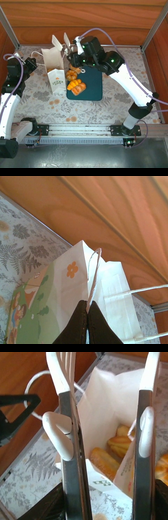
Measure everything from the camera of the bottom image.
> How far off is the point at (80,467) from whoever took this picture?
From the viewpoint of this photo, the point at (80,467) is 0.09 metres away.
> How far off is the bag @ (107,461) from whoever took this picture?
From the viewpoint of this photo, the bag @ (107,461) is 0.37 metres away.
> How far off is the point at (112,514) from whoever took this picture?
From the viewpoint of this photo, the point at (112,514) is 0.46 metres away.
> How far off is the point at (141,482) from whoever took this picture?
From the viewpoint of this photo, the point at (141,482) is 0.08 metres away.
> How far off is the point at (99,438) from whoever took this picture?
From the viewpoint of this photo, the point at (99,438) is 0.42 metres away.
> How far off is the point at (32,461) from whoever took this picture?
From the viewpoint of this photo, the point at (32,461) is 0.66 metres away.
